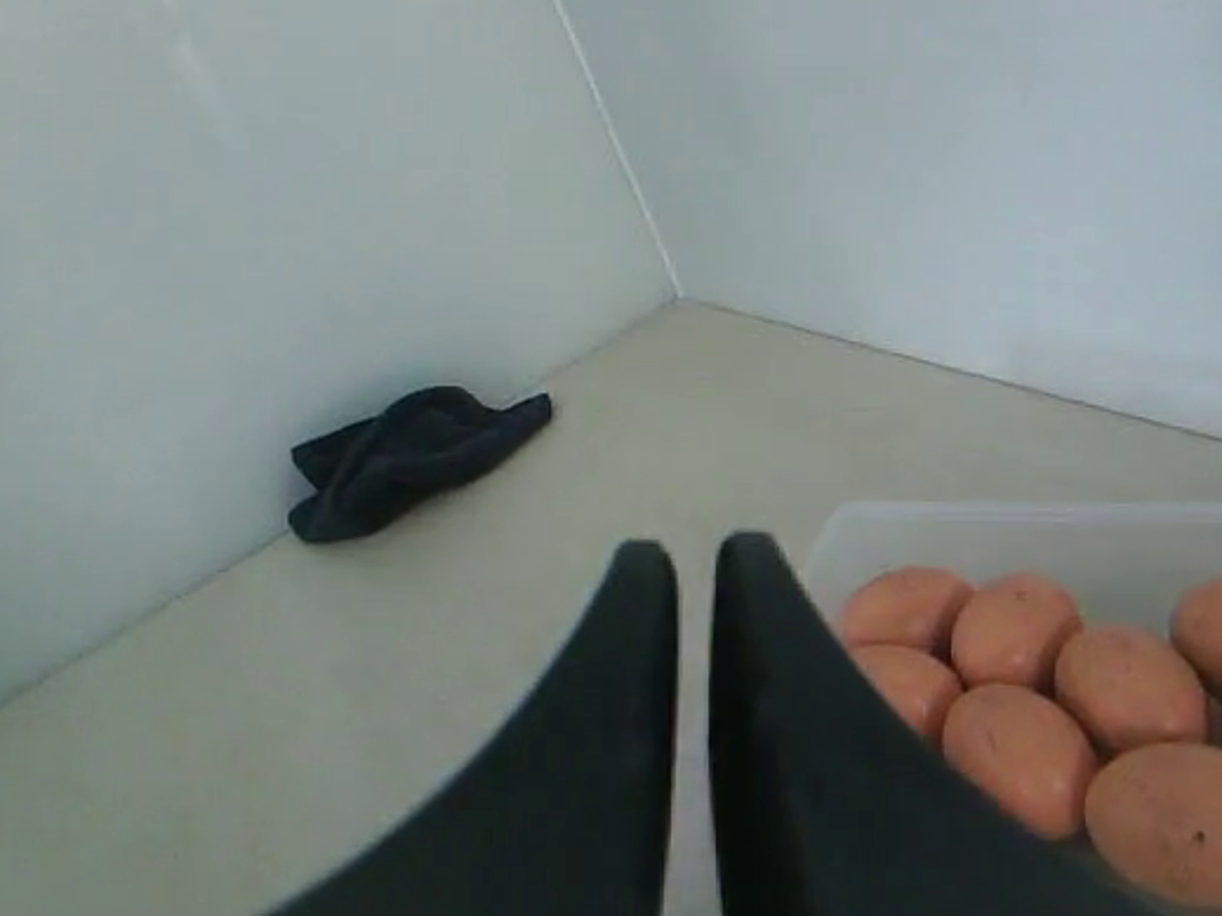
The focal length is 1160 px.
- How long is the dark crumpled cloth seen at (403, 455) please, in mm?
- 212 millimetres.
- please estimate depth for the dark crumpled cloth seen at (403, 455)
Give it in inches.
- 33.8 inches.
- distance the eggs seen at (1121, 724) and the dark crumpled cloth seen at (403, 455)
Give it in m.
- 0.605 metres.
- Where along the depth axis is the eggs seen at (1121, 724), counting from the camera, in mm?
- 363 millimetres.
